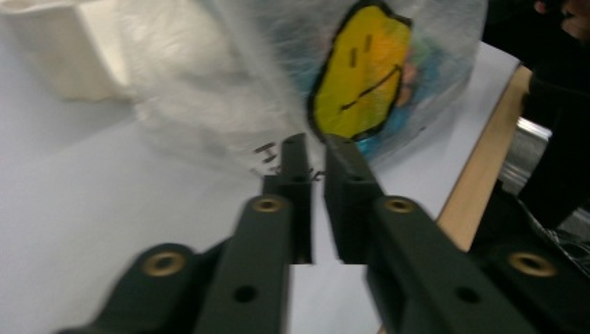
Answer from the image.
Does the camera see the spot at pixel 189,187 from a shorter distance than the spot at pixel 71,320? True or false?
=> false
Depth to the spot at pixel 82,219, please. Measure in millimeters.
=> 183 millimetres
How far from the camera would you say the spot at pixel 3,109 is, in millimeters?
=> 228 millimetres
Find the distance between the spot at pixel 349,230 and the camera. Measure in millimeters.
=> 84 millimetres
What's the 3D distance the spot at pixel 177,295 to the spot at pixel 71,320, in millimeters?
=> 145 millimetres
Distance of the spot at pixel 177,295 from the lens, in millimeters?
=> 51 millimetres
